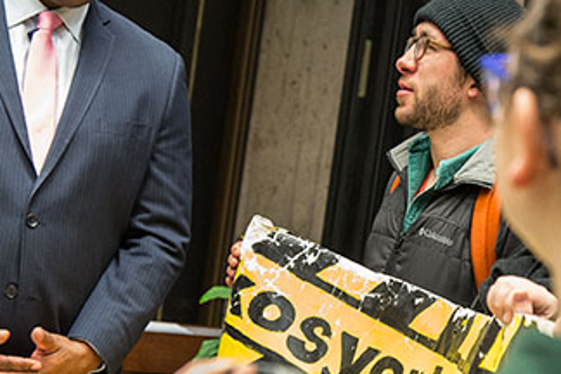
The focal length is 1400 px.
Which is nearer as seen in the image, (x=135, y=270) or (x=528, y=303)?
(x=528, y=303)

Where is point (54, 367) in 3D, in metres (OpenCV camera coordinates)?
(-0.39, 0.31, 2.43)

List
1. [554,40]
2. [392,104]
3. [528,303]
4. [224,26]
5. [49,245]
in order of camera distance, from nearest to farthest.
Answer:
[554,40]
[528,303]
[49,245]
[392,104]
[224,26]

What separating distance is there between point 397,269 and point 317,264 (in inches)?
21.0

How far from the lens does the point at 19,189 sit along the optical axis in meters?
2.43

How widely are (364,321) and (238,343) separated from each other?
195 mm

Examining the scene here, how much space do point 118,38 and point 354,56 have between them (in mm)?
2882

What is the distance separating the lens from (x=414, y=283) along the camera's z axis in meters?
2.53

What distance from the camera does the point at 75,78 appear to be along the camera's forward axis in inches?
100

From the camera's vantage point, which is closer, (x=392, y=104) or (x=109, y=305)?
(x=109, y=305)

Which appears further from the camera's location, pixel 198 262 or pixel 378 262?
pixel 198 262

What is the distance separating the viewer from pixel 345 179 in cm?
545

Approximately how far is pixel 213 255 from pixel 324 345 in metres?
4.73

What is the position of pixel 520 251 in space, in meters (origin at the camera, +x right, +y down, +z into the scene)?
(0.41, 0.11, 2.37)

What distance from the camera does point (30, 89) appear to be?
8.27 ft

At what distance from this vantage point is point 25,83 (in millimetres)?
2521

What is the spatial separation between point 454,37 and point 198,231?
13.2 ft

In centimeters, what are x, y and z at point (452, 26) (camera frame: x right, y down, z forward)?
(35, -32, 281)

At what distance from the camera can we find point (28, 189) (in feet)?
8.00

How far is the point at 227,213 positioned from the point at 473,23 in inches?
154

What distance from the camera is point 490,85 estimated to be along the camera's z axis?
0.86m

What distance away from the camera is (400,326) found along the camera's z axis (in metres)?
1.96

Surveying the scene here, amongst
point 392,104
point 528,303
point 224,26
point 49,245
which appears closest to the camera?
point 528,303
